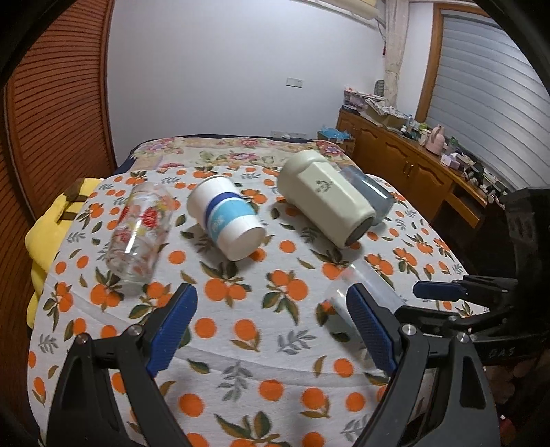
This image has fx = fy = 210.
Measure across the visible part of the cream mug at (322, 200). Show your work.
Real span ~ 7.5 cm
Edges: (306, 216), (345, 178)
Apparent span = sqrt((345 - 306)**2 + (216 - 178)**2) = 54 px
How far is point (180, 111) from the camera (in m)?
1.69
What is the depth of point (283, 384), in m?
0.14
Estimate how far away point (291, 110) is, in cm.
197.7
